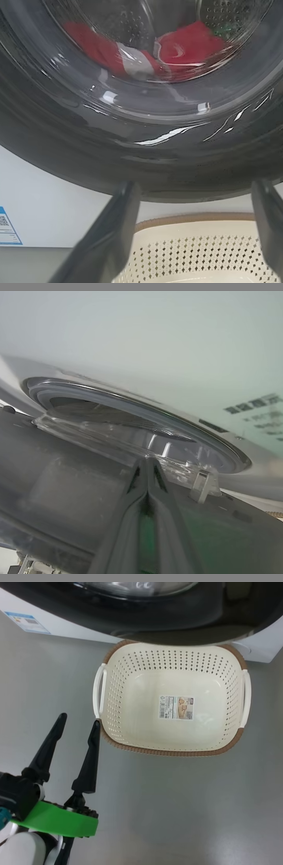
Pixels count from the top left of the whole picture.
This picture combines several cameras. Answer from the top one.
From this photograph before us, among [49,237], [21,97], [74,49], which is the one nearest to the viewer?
[21,97]

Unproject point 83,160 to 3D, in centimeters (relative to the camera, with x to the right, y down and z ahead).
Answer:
(-6.9, 2.5, 36.8)

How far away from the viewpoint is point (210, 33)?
0.373m

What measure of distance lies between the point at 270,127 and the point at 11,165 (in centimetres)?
35.1

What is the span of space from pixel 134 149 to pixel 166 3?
7.44 inches

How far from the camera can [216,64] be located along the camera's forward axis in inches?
14.87

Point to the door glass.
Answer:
(148, 26)

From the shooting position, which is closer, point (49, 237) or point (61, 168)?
point (61, 168)

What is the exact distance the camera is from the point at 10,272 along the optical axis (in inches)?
21.79

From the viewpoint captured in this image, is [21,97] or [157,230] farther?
[157,230]

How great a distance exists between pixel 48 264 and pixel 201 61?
462mm

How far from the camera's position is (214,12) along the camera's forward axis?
355mm

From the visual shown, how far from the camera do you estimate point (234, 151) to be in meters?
0.332

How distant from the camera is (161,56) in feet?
1.347

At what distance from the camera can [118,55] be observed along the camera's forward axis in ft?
1.357

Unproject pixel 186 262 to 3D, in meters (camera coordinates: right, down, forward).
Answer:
(0.083, 0.227, 0.508)

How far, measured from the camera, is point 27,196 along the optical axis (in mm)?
469

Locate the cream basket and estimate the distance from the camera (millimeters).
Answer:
(171, 253), 492 millimeters

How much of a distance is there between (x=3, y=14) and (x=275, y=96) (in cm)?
29.6
